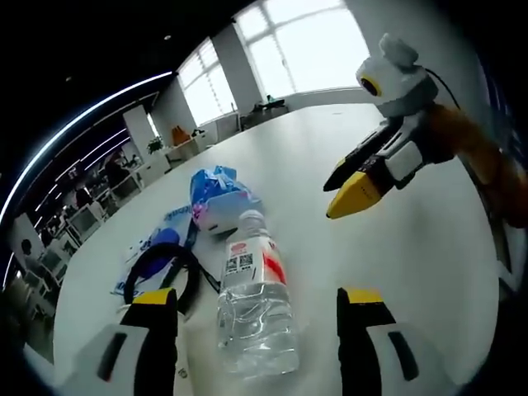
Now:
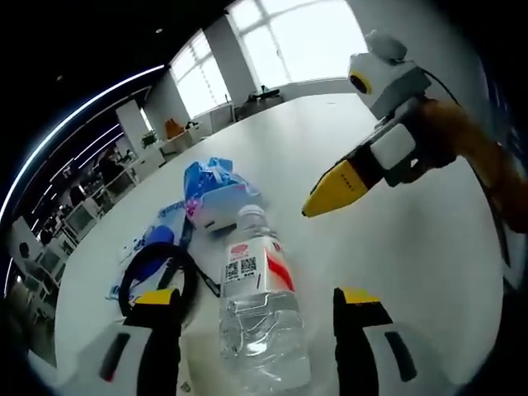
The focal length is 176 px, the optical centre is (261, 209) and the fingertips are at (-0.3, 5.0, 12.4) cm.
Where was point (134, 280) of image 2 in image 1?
[139, 278]
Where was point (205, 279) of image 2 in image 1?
[207, 276]
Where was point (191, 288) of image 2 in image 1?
[194, 284]
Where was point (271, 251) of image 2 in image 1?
[267, 249]
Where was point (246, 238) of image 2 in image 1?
[245, 238]
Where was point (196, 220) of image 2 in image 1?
[201, 223]
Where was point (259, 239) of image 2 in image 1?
[256, 239]
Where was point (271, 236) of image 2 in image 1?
[267, 236]
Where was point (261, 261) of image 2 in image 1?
[257, 257]
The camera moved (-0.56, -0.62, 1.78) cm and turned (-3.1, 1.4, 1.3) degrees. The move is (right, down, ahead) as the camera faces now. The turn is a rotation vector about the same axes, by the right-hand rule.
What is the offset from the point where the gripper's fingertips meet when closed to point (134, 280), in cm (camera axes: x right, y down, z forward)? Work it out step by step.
Same point in image 1: (139, 278)
Lens distortion: too large to triangulate
Estimated depth ≈ 19.3 cm
Right of the camera ≈ -18.9 cm
Down from the camera ≈ 10.5 cm
Offset = (right, down, depth) - fingertips = (-18.9, 10.5, 19.3) - (-0.3, 5.0, 12.4) = (-18.6, 5.5, 6.9) cm
Would closing now pinch that exact spot? no
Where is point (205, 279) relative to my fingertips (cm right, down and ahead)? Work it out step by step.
Same point in image 1: (207, 276)
Lens distortion: small
Corrected for the turn = (207, 276) rotated by (3.1, -1.4, -1.3) degrees = (205, 267)
Disparity in y = 267 - 279 = -12 px
Pixels from centre = 267 - 209 = 58 px
Depth = (focal length · move down - pixels from centre · move ahead) / disparity = (176 · (-0.62) - 58 · 1.78) / (-12) = (-109.12 - 103.24) / (-12) = -212.36 / (-12) = 17.7 cm
Right of the camera ≈ -6.2 cm
Down from the camera ≈ 7.7 cm
Offset = (right, down, depth) - fingertips = (-6.2, 7.7, 17.7) - (-0.3, 5.0, 12.4) = (-5.9, 2.7, 5.3) cm
Would closing now pinch that exact spot? no
